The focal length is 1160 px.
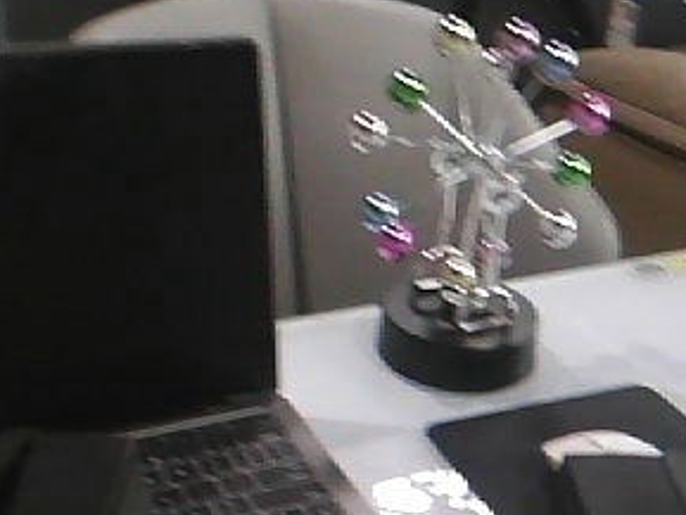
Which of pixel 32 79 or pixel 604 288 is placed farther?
pixel 604 288

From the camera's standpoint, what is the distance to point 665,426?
0.697 m

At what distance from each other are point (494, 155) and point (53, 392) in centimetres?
29.0

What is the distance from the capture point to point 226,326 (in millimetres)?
658

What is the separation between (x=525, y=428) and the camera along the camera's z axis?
0.684 metres

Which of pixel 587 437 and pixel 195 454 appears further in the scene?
pixel 587 437

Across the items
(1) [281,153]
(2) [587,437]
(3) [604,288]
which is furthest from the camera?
(1) [281,153]

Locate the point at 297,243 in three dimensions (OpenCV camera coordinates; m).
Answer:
(-0.038, -0.012, 0.989)

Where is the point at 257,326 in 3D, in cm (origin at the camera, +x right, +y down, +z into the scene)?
(-4.9, 3.9, 66.6)

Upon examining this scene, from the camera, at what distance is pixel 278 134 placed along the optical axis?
3.235 feet

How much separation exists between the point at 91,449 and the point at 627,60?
5.547ft

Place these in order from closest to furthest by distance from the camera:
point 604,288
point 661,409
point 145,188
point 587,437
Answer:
point 145,188
point 587,437
point 661,409
point 604,288

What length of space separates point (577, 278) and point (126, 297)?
0.385m

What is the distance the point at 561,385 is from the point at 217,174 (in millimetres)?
264

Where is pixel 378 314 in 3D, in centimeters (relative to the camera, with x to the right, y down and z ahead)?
(2.5, 3.9, 80.4)

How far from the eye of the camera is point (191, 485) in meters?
0.600

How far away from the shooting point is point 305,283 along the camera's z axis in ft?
3.247

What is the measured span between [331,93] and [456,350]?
33.9 centimetres

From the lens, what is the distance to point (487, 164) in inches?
27.58

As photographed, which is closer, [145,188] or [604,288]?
[145,188]

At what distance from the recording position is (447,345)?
712mm

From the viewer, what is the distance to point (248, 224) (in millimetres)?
647

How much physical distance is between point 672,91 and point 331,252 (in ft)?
2.725
